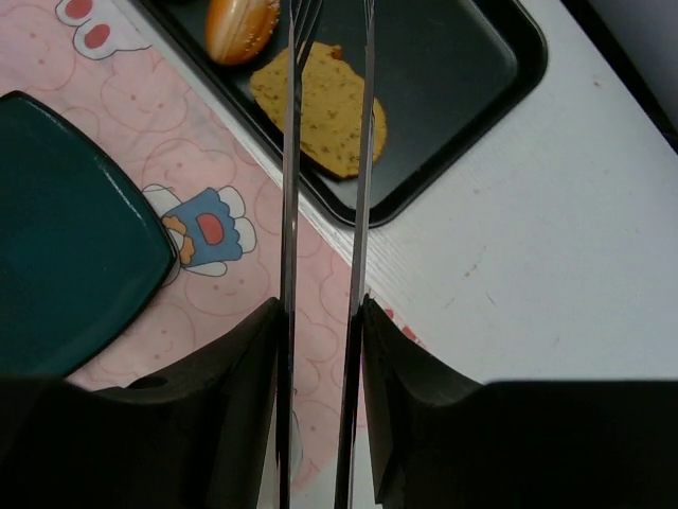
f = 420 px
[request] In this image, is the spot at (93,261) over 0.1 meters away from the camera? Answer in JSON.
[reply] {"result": true}
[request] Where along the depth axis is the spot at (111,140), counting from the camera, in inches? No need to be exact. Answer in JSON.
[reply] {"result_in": 13}
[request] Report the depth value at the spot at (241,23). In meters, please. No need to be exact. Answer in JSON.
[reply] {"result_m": 0.29}
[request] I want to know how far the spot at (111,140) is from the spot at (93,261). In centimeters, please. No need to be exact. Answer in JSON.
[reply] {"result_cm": 10}
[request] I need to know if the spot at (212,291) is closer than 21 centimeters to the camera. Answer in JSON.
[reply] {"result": false}
